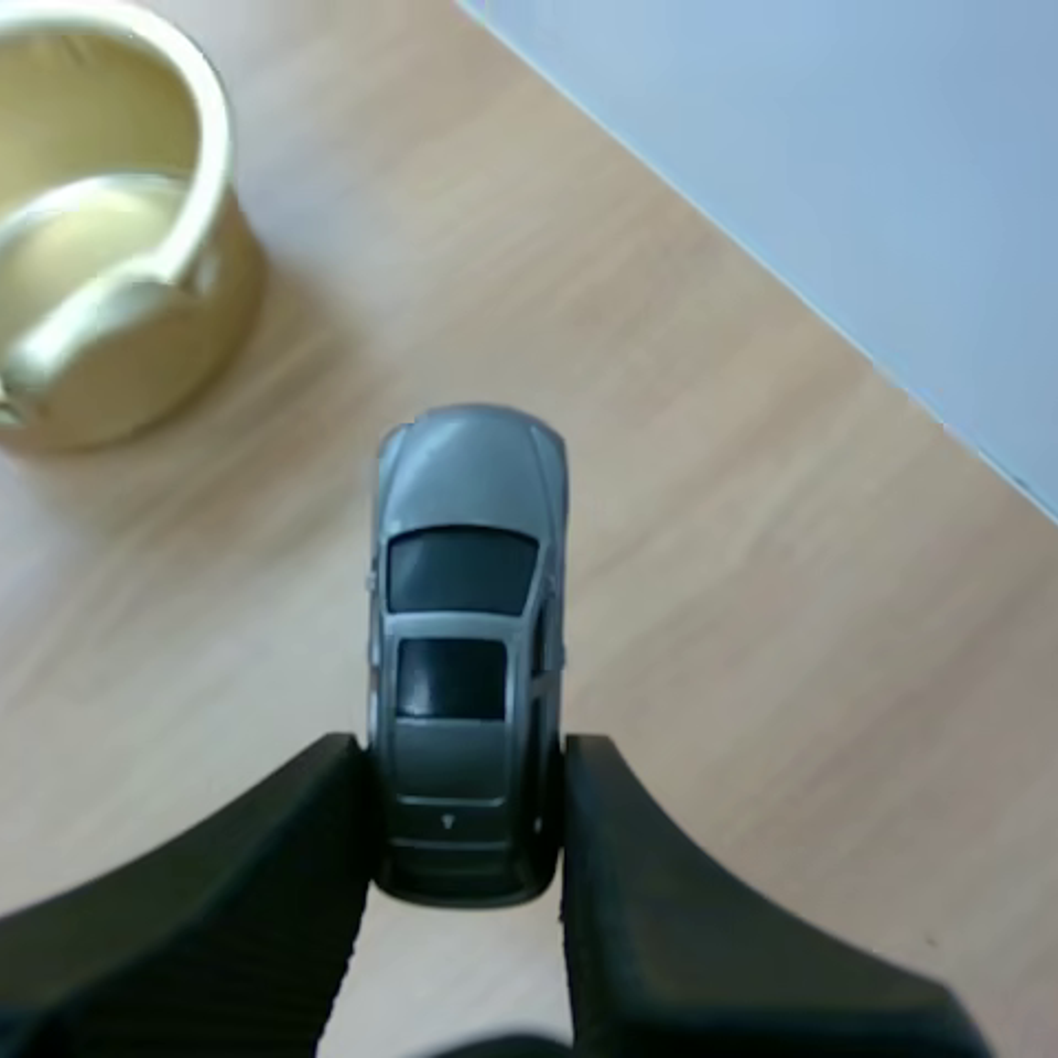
Does dragging the shiny gold pot @ x=58, y=270 leftward take it away from the middle of the image?
yes
If the shiny gold pot @ x=58, y=270 were pushed sideways toward the image's nearest edge, would it go left or right?
left
